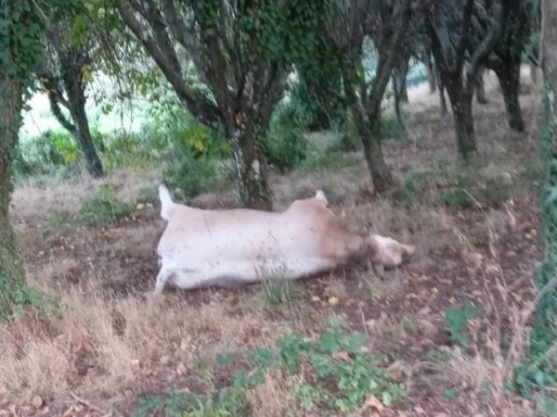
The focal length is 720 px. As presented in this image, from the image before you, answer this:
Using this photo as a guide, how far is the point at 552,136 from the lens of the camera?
170 inches

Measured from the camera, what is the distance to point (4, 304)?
6.25 meters

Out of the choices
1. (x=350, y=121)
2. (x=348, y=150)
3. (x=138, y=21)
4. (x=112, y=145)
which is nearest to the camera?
(x=138, y=21)

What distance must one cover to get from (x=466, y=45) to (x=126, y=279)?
8414 millimetres

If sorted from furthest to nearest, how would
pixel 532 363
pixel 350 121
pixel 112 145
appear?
pixel 350 121 > pixel 112 145 > pixel 532 363

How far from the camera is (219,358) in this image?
5.14m

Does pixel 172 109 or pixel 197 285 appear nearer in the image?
pixel 197 285

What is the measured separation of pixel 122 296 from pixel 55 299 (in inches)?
34.1

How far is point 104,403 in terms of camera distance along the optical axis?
4.90 metres

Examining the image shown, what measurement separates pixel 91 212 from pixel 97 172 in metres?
5.69

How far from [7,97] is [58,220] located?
6.26m

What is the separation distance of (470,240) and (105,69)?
232 inches

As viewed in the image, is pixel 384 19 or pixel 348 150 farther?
pixel 348 150

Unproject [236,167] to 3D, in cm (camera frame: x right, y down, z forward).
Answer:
(-54, -53, 914)

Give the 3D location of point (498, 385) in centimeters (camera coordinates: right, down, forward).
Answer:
(122, 99, 404)

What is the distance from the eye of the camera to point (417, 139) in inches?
710

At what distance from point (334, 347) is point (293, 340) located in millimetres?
314

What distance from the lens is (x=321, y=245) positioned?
7410mm

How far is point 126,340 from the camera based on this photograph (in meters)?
5.75

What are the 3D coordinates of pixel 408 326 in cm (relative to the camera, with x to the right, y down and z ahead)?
(97, 88, 540)

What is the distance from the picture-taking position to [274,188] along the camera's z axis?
12606 millimetres

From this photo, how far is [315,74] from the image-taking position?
1037cm

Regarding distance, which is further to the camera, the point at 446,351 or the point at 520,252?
the point at 520,252
